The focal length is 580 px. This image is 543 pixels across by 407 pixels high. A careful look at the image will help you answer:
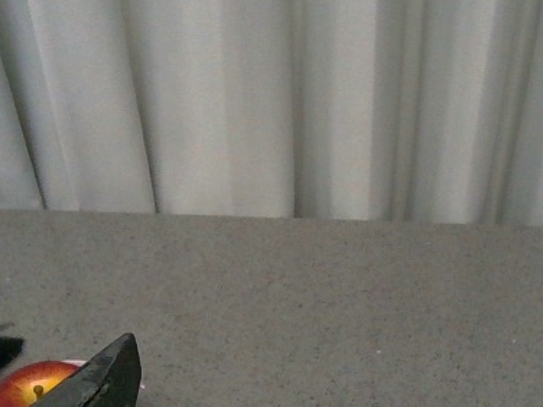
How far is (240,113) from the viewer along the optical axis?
0.652m

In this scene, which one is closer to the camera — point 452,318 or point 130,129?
point 452,318

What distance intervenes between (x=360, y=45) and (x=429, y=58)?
89 mm

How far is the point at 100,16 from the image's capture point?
0.608 meters

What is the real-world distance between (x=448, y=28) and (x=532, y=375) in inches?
14.47

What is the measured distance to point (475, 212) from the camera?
0.703 m

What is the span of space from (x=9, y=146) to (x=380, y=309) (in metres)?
0.472

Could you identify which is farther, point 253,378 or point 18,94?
point 18,94

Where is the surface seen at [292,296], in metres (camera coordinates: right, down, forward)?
(0.022, 0.094, 0.576)

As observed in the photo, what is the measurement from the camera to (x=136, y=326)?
549 mm

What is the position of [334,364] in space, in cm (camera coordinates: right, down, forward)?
(5.5, 13.9, 49.1)

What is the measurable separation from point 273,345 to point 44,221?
1.211 feet

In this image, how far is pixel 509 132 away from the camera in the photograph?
2.199 ft

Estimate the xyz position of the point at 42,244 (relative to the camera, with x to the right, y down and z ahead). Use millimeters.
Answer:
(-263, 48, 684)

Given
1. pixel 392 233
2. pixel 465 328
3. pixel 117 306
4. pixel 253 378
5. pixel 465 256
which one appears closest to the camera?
pixel 253 378

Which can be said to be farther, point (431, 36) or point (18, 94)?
point (18, 94)

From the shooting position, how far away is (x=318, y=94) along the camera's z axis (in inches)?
25.82

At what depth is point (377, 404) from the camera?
45.0cm

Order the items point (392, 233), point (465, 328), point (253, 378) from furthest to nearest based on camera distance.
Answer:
point (392, 233) > point (465, 328) > point (253, 378)

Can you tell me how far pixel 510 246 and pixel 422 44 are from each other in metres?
0.251

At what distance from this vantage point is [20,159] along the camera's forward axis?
0.716m

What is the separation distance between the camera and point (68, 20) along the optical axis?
1.987ft
